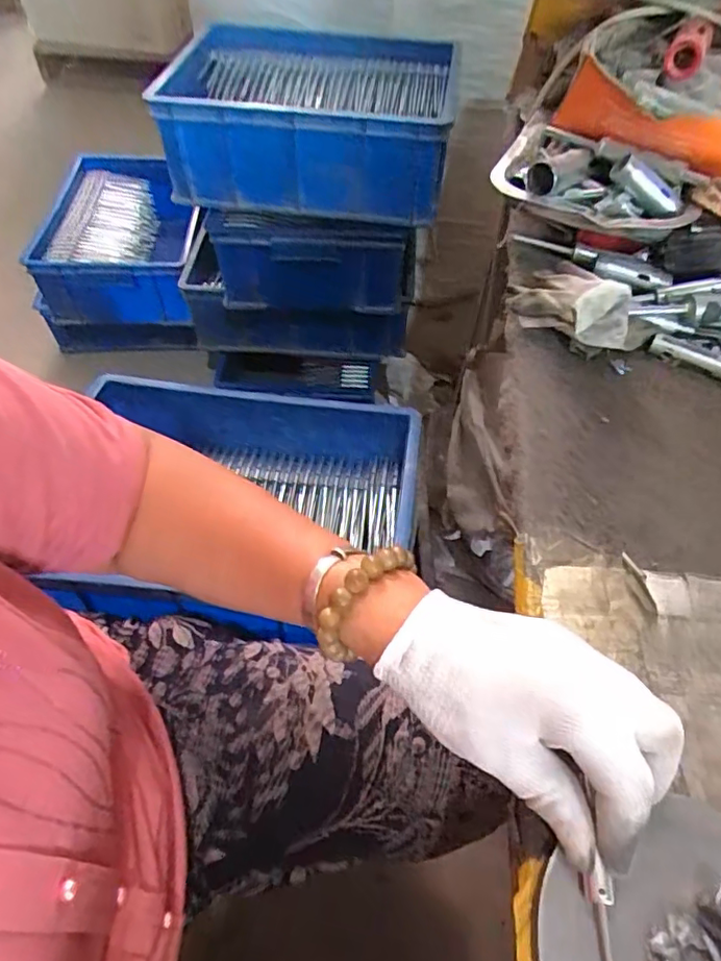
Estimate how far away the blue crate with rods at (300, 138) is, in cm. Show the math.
Opposite edges: (144, 99), (452, 124)
True span ≈ 45.7 cm
Span in pixels = √((452 − 144)² + (124 − 99)²) = 309 px
Focal length ≈ 590 px
Depth = focal length × true span / span in pixels = 590 × 45.7 / 309 = 87.3 cm
